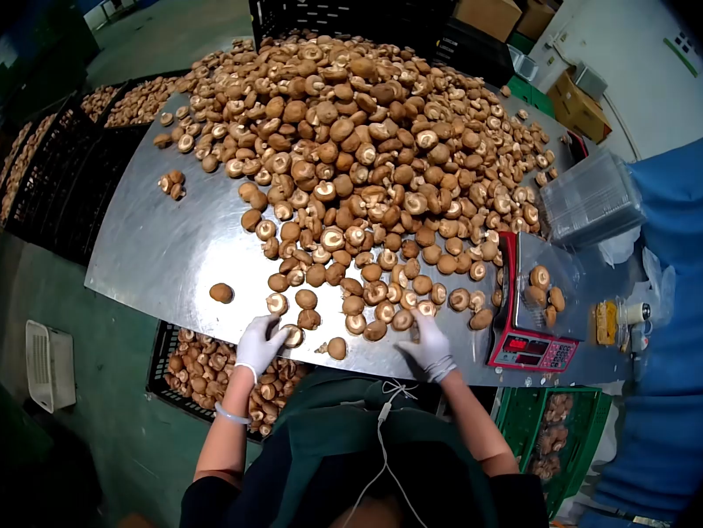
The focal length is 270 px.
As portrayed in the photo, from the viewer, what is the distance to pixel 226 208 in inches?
23.21

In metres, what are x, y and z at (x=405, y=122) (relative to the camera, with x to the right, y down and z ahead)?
(0.129, -0.332, 0.568)

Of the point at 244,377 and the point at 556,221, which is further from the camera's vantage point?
the point at 556,221

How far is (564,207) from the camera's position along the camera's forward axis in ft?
1.839

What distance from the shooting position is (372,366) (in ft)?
1.731

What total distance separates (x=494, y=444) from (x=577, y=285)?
0.455 meters

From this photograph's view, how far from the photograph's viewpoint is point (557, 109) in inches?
53.67

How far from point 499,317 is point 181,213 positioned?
809 mm

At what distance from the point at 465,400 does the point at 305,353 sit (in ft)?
1.058

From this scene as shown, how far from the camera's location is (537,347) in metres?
0.515

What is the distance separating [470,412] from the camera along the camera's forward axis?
0.377 meters

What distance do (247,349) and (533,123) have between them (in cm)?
123.9

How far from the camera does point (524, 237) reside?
0.530 meters

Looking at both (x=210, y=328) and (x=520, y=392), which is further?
(x=520, y=392)

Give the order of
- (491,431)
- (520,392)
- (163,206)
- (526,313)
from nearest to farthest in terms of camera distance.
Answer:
(491,431) < (526,313) < (163,206) < (520,392)

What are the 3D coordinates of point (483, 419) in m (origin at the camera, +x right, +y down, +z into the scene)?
(0.225, 0.259, 0.364)

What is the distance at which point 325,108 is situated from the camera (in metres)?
0.474

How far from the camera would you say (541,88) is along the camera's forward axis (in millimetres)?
1466

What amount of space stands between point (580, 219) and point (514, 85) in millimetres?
1506

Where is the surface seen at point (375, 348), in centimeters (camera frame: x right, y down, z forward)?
(5.0, 17.3, 53.9)

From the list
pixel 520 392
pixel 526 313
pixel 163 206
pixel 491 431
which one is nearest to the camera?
pixel 491 431

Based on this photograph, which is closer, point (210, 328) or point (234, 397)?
point (234, 397)

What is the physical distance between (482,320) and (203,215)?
27.13 inches
